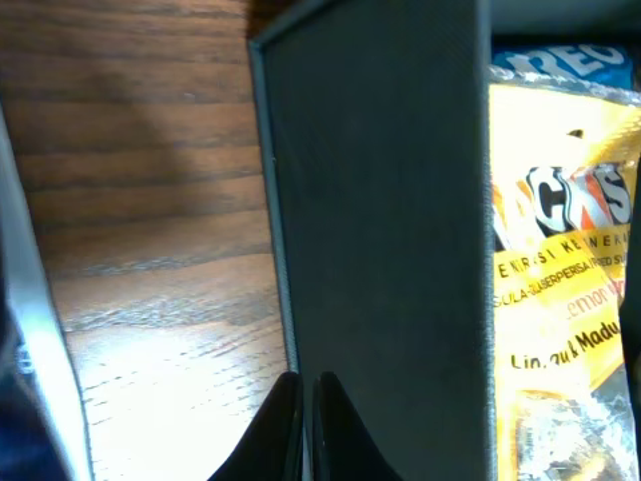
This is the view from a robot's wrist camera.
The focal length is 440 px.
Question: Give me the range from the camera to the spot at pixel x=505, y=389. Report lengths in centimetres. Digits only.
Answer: 12.0

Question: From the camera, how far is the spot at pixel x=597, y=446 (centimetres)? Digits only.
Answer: 13.5

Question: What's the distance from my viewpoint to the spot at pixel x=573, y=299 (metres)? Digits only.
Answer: 0.132

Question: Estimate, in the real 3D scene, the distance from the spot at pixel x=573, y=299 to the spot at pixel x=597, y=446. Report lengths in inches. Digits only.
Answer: 1.8

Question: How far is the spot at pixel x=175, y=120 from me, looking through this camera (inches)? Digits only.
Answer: 4.8

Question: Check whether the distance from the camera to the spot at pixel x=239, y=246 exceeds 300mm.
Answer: no

